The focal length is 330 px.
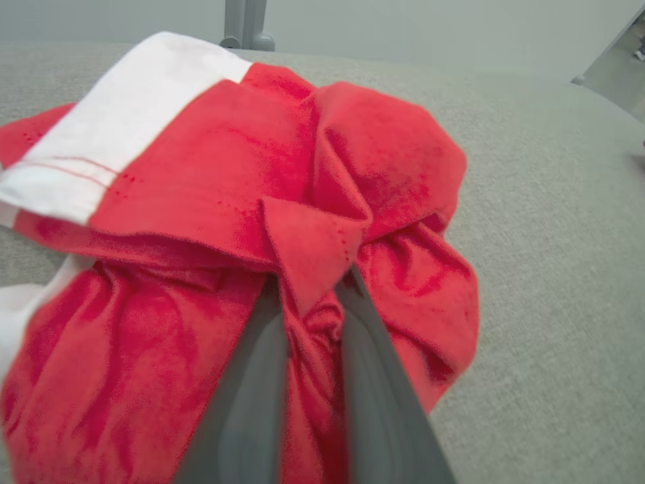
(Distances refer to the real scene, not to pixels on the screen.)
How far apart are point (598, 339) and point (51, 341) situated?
24.7cm

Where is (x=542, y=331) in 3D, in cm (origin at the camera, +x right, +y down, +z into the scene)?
(11.2, 4.5, 17.1)

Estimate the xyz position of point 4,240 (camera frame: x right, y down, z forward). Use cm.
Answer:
(-12.9, 0.0, 12.1)

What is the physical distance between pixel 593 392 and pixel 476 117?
0.224 metres

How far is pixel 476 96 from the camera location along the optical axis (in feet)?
1.074

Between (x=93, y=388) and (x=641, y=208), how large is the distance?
391 millimetres

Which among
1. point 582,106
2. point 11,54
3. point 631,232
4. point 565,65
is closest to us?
point 11,54

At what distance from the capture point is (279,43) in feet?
1.903

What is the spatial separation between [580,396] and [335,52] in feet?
2.156

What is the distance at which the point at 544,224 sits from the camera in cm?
22.0

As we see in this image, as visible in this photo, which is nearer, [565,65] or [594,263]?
[594,263]

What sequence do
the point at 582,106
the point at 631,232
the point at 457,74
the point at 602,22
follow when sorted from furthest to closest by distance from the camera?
the point at 602,22, the point at 582,106, the point at 457,74, the point at 631,232

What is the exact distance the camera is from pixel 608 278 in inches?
8.29

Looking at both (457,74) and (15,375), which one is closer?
(15,375)

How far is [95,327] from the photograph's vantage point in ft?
0.297

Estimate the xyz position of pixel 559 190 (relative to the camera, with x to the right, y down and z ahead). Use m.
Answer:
(0.180, -0.039, 0.252)

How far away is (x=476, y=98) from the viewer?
1.056 feet

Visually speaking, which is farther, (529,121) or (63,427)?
(529,121)

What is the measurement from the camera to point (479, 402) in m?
0.142

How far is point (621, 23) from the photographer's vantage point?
80.9 cm

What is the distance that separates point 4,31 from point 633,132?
0.849 metres

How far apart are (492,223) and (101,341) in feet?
0.684

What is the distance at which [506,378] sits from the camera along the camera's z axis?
0.151 meters
